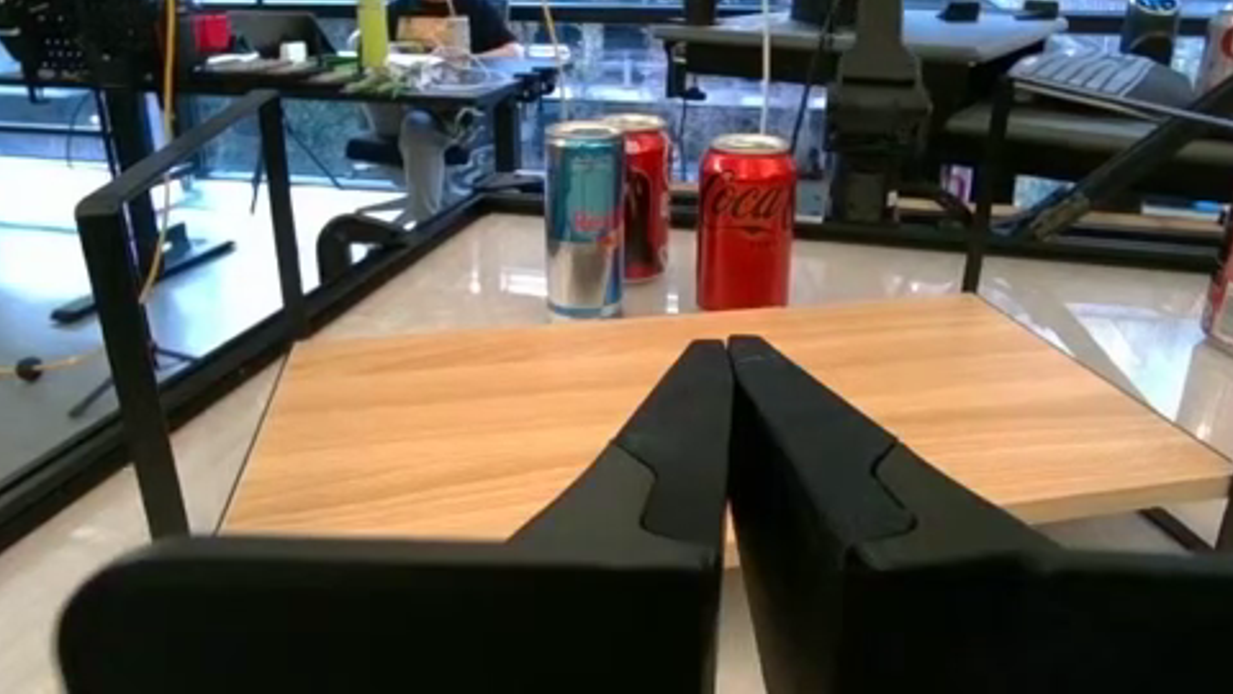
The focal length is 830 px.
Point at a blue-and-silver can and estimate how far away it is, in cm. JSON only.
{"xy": [584, 142], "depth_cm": 53.5}
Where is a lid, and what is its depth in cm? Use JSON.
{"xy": [738, 142], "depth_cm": 55.0}
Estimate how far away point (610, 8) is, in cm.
346.3
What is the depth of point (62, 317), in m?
2.536
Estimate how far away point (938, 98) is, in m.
1.001
